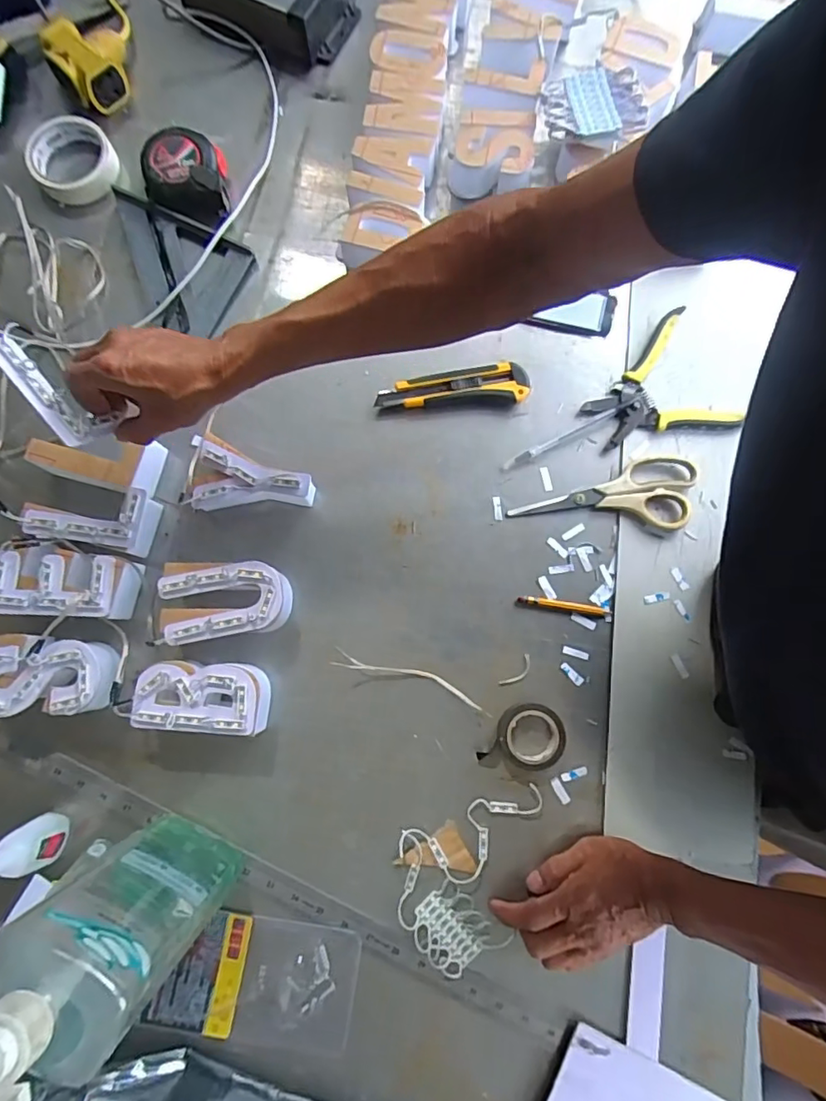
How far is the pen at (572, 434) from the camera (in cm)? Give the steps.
Edges: (503, 471), (626, 406)
Actual span across the line of sight ≈ 14.4 cm
Span in the image = √((626 − 503)² + (471 − 406)²) = 139 px
Focal length ≈ 550 px
Distance = focal length × actual span ÷ span in the image = 550 × 14.4 ÷ 139 = 57.0 cm
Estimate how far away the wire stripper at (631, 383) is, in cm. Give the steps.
Edges: (683, 307), (604, 451)
Actual span across the line of sight ≈ 17.5 cm
Span in the image = √((683 − 604)² + (451 − 307)²) = 164 px
Distance = focal length × actual span ÷ span in the image = 550 × 17.5 ÷ 164 = 58.7 cm
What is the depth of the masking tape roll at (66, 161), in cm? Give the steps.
Edges: (24, 160), (119, 160)
Actual span across the line of sight ≈ 10.7 cm
Span in the image = 119 − 24 = 95 px
Distance = focal length × actual span ÷ span in the image = 550 × 10.7 ÷ 95 = 61.9 cm
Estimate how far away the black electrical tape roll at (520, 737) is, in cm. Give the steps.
Edges: (476, 753), (563, 753)
Actual span across the line of sight ≈ 8.2 cm
Span in the image = 563 − 476 = 87 px
Distance = focal length × actual span ÷ span in the image = 550 × 8.2 ÷ 87 = 51.8 cm
